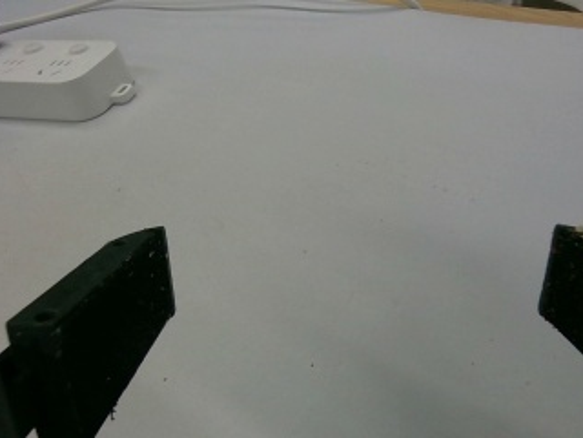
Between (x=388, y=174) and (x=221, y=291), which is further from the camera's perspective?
(x=388, y=174)

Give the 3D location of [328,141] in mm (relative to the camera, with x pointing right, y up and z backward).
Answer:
(24, 48, -246)

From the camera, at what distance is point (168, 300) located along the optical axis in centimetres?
9.2

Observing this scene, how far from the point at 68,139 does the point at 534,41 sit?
36.4 cm

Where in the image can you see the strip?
(30, 77)

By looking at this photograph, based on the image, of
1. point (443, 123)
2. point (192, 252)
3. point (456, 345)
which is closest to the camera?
point (456, 345)

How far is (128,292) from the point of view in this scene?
0.077 meters

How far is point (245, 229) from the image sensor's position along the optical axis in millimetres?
203

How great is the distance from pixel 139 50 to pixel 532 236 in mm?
366

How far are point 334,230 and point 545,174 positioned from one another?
12.0 cm

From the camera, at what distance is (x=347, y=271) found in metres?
0.177

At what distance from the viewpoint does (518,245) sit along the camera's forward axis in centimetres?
17.5

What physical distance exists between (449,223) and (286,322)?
0.092 meters

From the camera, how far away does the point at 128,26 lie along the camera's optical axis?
16.82 inches

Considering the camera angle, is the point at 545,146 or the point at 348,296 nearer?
the point at 348,296

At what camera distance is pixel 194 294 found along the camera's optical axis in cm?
17.9

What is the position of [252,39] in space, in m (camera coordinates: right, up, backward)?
(-0.036, 0.166, -0.368)

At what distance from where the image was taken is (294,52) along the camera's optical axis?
1.117 feet
